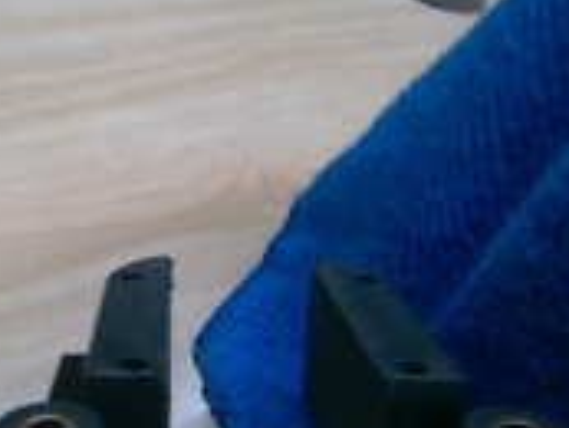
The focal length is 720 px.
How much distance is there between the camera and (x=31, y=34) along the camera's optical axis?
0.240 m

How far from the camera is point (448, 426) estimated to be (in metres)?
0.076

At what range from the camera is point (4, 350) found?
0.488ft

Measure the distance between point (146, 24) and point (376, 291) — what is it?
199 mm

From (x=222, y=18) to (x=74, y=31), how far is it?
2.43 inches

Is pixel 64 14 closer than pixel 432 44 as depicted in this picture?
Yes

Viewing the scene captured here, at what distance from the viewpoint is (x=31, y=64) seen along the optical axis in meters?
0.228

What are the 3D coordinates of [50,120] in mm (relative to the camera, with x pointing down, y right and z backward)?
(-28, -71, -211)

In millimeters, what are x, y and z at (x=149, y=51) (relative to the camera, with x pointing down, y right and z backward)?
(-57, -48, -254)

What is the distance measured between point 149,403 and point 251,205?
13.8 cm

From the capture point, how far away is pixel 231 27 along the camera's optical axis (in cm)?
28.3

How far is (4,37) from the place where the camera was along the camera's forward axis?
9.25 inches

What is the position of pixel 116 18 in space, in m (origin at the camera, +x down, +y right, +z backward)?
(-0.072, -0.062, -0.263)

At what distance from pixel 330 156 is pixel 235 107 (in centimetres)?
3.6

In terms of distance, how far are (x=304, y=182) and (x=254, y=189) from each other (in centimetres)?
1.8

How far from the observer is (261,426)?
5.31 inches

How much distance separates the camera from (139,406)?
73mm

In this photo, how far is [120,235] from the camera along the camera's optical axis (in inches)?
7.29

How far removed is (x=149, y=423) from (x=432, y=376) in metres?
0.030
